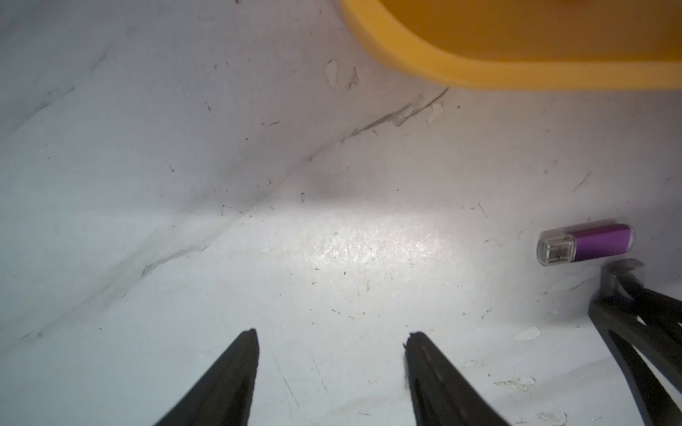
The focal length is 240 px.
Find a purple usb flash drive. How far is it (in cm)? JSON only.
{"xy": [609, 240], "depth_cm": 13.9}
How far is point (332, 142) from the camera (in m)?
0.128
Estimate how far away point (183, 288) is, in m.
0.157
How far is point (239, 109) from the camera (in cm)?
12.3
